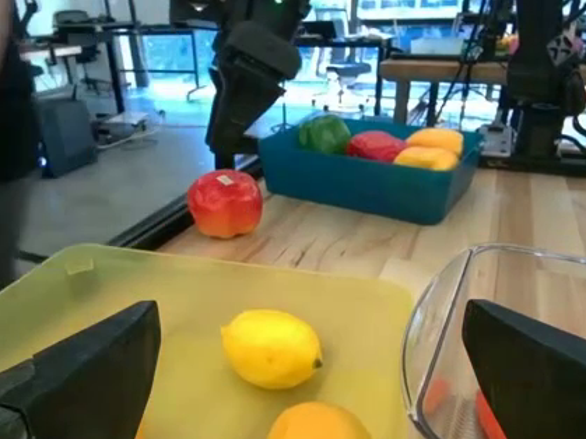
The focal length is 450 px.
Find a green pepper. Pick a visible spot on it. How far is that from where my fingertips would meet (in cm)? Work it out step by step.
Where the fingertips would meet: at (312, 324), depth ≈ 11.0 cm
Green pepper: at (326, 134), depth ≈ 60.5 cm
Forward = object depth − fingertip depth = 60.5 − 11.0 = 49.5 cm
Right of the fingertips ≈ 6.5 cm
Down from the fingertips ≈ -16.6 cm
Distance = √(forward² + right² + down²) = √(49.5² + 6.5² + (-16.6)²) = 52.6 cm
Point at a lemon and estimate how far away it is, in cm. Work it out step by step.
Pixel: (270, 340)
Edge pixels: (224, 348), (319, 348)
Span in the image = 319 − 224 = 95 px
True span ≈ 6.0 cm
Distance = focal length × true span ÷ span in the image = 450 × 6.0 ÷ 95 = 28.4 cm
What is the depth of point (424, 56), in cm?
196.7
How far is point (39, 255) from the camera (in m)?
2.28
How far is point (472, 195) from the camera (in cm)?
57.9
